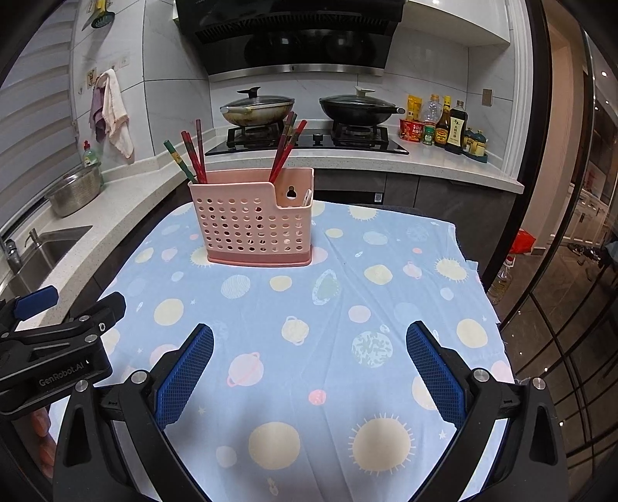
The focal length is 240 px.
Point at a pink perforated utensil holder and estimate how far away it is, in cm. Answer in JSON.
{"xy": [252, 222], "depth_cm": 34.2}
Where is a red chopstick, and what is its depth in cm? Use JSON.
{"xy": [303, 122], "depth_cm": 30.0}
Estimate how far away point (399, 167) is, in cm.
69.8
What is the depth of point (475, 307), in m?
0.31
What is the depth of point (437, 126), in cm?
93.7
